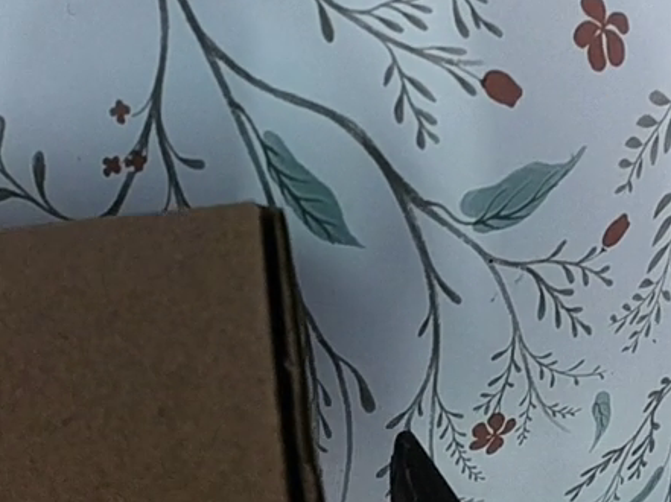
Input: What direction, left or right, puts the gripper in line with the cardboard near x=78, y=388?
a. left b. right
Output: a
